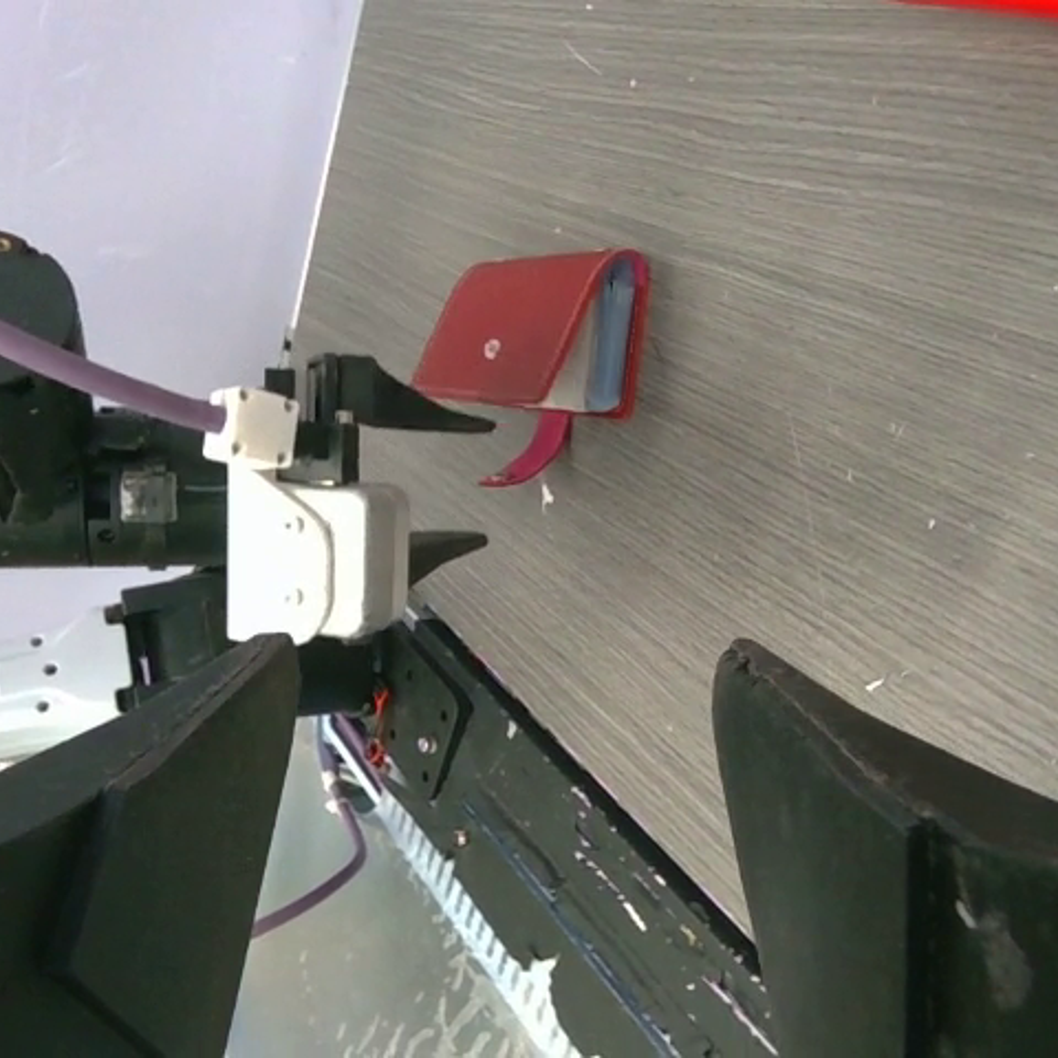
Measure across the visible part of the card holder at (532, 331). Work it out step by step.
Real span ~ 9.6 cm
Edge pixels: (524, 258), (542, 467)
Apparent span = sqrt((542 - 524)**2 + (467 - 258)**2) = 210 px
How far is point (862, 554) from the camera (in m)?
0.33
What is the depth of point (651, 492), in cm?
40.5
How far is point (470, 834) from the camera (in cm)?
49.9
